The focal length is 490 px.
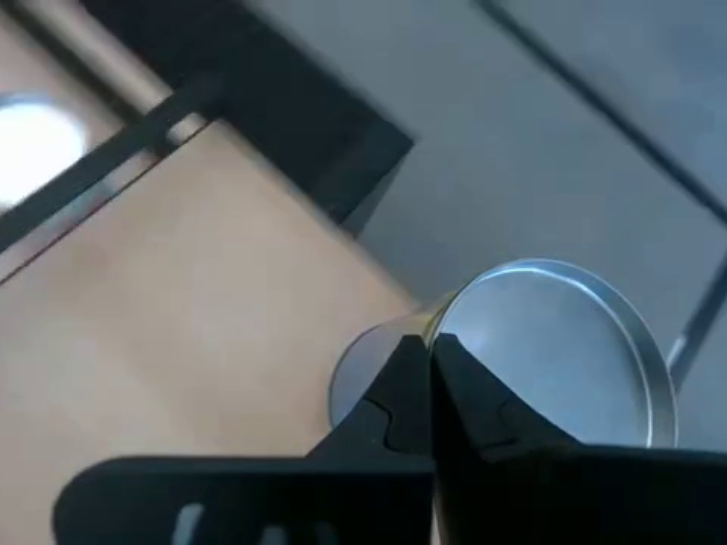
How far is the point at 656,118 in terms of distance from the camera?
1.657 m

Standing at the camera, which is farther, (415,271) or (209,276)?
(415,271)

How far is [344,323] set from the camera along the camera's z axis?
22.2 centimetres

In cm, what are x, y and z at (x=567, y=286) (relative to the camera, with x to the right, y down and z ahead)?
(6.0, 0.4, 14.4)

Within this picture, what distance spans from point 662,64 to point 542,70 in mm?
581

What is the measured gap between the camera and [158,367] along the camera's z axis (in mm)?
199

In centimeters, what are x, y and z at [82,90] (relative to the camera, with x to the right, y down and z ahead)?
(-21.9, -14.2, 38.3)

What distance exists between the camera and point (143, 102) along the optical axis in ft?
1.279

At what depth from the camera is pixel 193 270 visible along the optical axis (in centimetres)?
21.4

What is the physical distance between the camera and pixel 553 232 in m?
1.346

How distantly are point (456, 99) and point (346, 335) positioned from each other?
1318mm

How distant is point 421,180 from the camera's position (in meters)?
1.292

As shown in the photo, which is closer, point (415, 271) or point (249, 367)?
point (249, 367)

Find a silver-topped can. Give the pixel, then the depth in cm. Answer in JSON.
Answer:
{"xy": [562, 364], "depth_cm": 13.9}

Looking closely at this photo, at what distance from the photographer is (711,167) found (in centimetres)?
164.9

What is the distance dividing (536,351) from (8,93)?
42.3 cm

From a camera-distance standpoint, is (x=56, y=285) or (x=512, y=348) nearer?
(x=512, y=348)

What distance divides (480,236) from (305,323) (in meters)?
1.120
